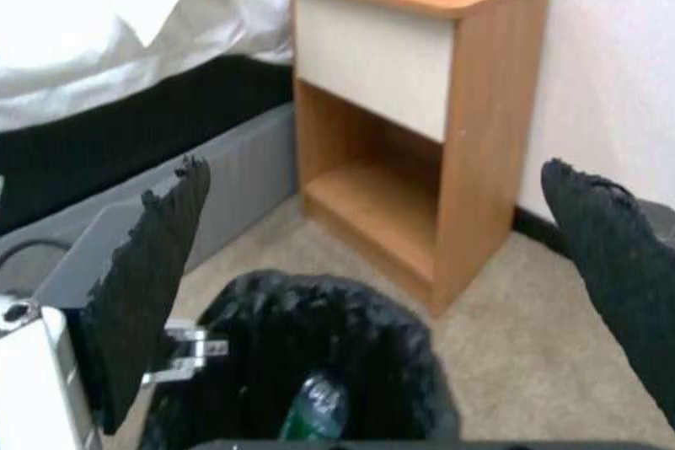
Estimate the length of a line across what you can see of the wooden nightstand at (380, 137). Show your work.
Physical size: about 50.2 cm
Endpoints: (295, 130), (526, 150)
Size in pixels = sqrt((526 - 295)^2 + (150 - 130)^2) = 232 px
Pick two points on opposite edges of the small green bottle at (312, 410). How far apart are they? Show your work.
Physical size: about 6.4 cm
Endpoints: (291, 402), (347, 425)
Size in pixels = sqrt((347 - 291)^2 + (425 - 402)^2) = 61 px
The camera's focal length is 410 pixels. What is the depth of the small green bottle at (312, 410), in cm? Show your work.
Distance from the camera = focal length * physical size / size in pixels = 410 * 6.4 / 61 = 43.0 cm
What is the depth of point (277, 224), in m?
0.987
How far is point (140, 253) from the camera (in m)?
0.089
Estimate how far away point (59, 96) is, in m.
0.609
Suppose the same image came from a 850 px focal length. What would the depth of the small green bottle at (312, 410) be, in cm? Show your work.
Distance from the camera = focal length * physical size / size in pixels = 850 * 6.4 / 61 = 89.2 cm
